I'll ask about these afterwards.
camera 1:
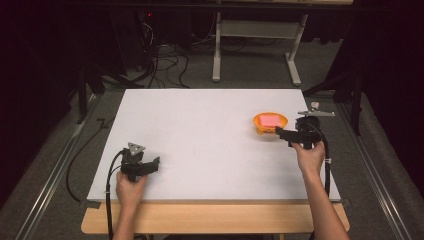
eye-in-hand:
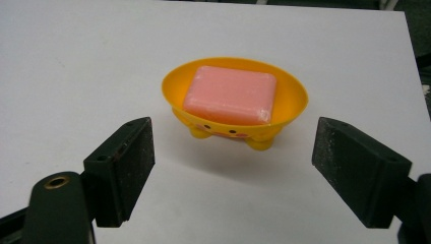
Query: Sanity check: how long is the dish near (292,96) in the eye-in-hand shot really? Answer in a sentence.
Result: It measures roughly 12.2 cm.
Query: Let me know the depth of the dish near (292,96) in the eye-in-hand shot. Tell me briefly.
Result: About 19.3 cm.
